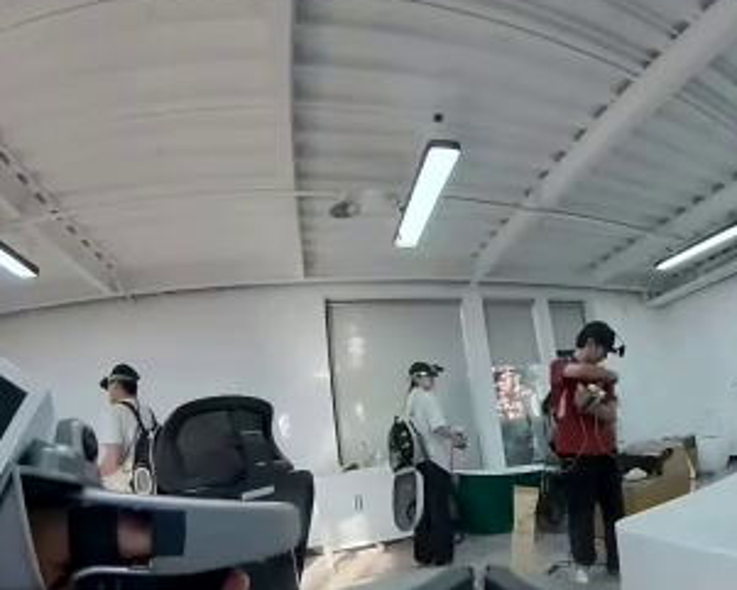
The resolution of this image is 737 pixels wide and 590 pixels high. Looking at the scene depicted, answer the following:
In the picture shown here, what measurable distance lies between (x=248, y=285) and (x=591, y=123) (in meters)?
3.35

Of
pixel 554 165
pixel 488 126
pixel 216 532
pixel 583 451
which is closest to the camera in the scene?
pixel 216 532

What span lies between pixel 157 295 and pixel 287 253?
1410 mm

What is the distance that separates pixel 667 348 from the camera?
412.7 centimetres

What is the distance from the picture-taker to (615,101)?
1923 mm

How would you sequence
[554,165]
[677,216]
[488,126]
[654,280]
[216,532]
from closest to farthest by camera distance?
[216,532] < [488,126] < [554,165] < [677,216] < [654,280]

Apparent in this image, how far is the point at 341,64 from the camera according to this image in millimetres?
1940

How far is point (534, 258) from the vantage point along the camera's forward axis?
4.06 m

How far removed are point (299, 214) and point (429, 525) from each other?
2662 mm

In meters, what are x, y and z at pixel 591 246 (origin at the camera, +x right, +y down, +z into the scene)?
(2.442, -0.666, 3.743)

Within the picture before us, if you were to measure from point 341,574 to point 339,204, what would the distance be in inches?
105.63

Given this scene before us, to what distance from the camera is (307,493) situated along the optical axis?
0.92 meters

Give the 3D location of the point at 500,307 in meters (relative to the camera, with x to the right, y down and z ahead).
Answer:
(1.593, 0.110, 4.378)

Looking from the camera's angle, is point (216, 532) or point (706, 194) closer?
point (216, 532)

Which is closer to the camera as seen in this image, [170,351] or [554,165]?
[554,165]

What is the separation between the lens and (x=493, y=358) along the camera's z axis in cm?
412.2

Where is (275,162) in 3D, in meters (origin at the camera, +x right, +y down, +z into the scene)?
(-0.641, -0.892, 2.630)

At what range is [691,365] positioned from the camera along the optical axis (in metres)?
3.68

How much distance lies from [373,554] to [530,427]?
2334 millimetres

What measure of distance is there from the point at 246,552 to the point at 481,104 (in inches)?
97.68

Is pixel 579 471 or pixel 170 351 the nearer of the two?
pixel 579 471

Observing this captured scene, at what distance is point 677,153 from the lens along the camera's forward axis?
7.353 feet

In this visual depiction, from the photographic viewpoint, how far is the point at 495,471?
10.753 ft
